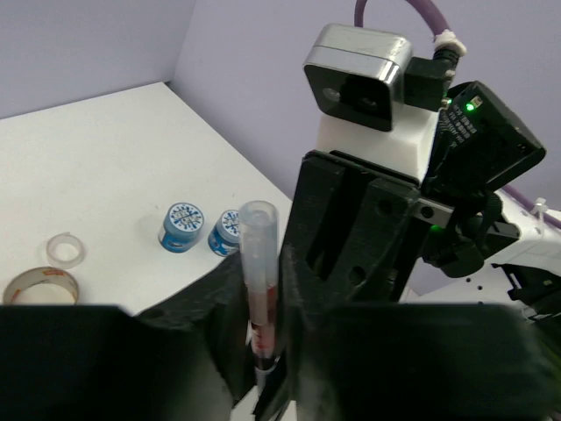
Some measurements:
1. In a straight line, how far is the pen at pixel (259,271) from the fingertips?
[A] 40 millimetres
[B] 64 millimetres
A
